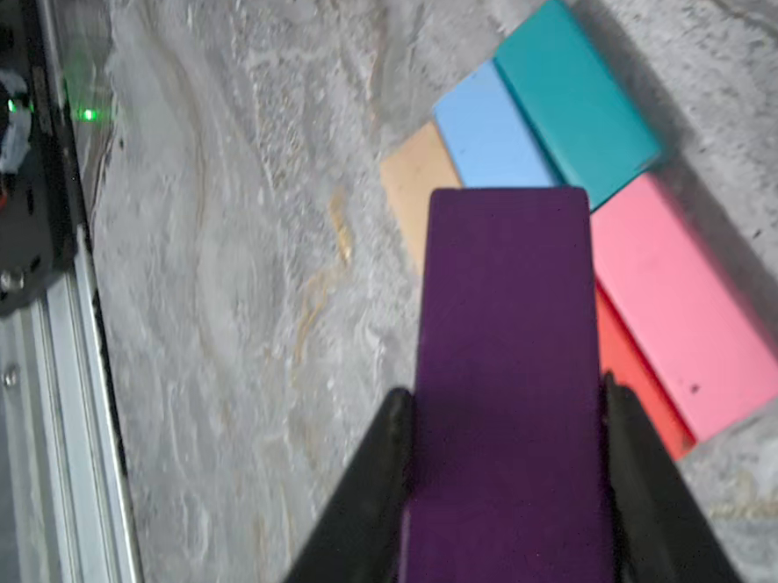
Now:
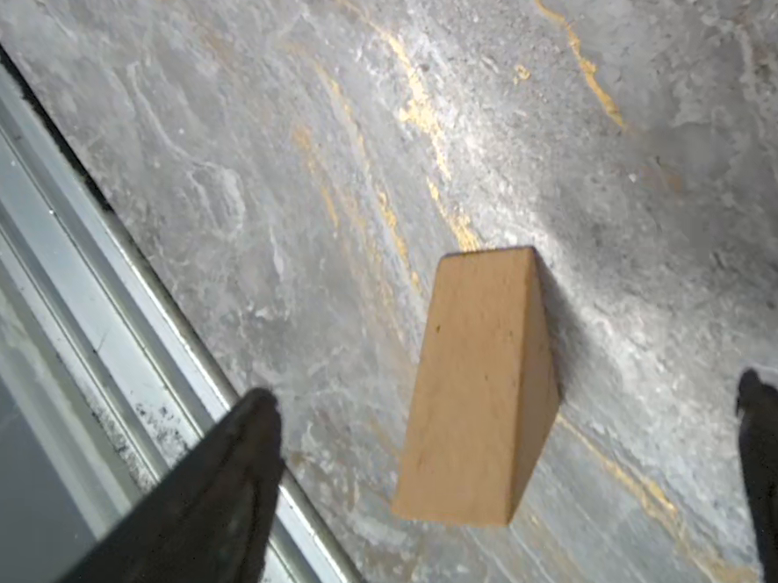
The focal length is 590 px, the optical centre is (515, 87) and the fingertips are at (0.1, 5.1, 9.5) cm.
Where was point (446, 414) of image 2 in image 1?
out of view
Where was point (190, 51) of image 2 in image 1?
[210, 404]
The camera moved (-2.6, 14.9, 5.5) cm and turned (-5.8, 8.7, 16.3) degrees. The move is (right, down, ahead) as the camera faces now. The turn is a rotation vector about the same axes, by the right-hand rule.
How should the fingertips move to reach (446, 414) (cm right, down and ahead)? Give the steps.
Same point in image 1: out of view, so can't triangulate
Estimated depth ≈ 13.2 cm
Right of the camera ≈ -1.5 cm
Down from the camera ≈ 6.8 cm
From the fingertips = (right, down, depth) - fingertips = (-1.5, 6.8, 13.2) - (0.1, 5.1, 9.5) = (-1.6, 1.7, 3.7) cm
Between the fingers? no
